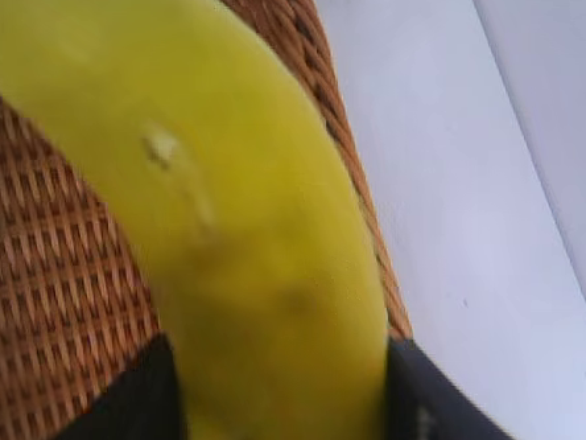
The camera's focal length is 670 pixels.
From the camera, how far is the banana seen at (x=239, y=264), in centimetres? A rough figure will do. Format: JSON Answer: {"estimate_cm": 9}
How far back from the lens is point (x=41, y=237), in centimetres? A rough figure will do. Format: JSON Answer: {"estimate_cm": 23}
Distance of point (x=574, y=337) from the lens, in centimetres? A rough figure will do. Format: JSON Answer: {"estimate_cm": 35}
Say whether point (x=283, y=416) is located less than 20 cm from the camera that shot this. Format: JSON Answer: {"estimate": true}
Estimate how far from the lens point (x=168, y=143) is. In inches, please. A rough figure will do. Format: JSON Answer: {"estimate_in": 4}
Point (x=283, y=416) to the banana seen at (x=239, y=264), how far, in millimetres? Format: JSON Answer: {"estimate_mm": 24}
